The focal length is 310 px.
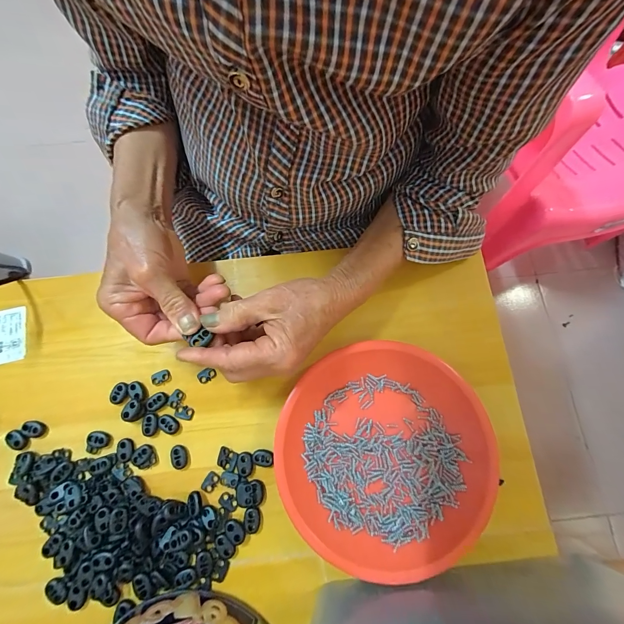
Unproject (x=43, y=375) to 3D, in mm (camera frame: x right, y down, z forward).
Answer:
(-285, 67, 331)

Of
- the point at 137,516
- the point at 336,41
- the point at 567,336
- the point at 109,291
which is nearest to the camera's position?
the point at 336,41

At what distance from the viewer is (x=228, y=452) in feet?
0.99

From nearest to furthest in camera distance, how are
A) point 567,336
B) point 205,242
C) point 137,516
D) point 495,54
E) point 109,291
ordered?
point 495,54 → point 109,291 → point 137,516 → point 205,242 → point 567,336

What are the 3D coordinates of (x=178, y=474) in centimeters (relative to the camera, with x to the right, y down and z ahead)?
(-13.0, 15.8, 30.2)

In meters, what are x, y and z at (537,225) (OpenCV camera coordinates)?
(0.429, -0.165, 0.593)

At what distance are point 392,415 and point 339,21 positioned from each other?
29.9cm

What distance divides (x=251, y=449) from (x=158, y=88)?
380 mm

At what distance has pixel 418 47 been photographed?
0.16 m

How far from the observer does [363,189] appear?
30.8 centimetres

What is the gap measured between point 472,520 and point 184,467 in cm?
26.6

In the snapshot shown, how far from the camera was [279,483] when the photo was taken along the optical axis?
27.4cm

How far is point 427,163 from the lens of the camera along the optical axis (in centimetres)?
31.6

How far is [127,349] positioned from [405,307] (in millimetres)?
302

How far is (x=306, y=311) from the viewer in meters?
0.25

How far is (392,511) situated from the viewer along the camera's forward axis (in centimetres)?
28.6

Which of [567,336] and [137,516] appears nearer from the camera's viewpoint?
[137,516]

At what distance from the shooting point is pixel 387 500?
11.37 inches

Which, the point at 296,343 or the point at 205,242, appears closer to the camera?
the point at 296,343

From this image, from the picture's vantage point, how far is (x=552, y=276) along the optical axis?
2.727 feet

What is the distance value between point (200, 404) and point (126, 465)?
87 mm

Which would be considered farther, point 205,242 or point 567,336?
point 567,336

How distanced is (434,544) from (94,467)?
0.32 m
